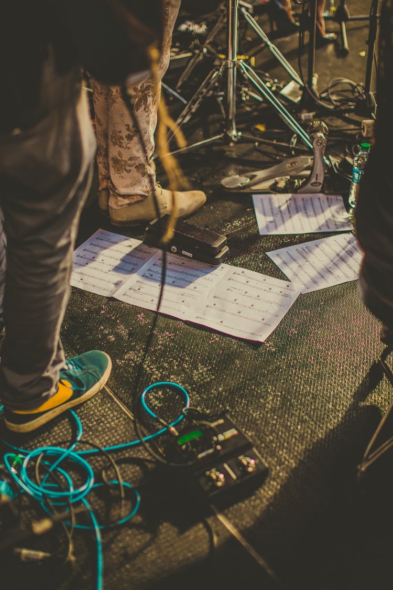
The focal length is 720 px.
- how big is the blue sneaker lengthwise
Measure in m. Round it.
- 0.3 m
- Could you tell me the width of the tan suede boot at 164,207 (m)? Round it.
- 0.1 m
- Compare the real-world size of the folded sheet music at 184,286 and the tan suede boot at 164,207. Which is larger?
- The folded sheet music
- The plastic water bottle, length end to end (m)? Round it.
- 0.2 m
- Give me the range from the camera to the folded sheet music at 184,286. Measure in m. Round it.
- 1.9 m
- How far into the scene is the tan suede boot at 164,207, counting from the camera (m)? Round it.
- 2.1 m
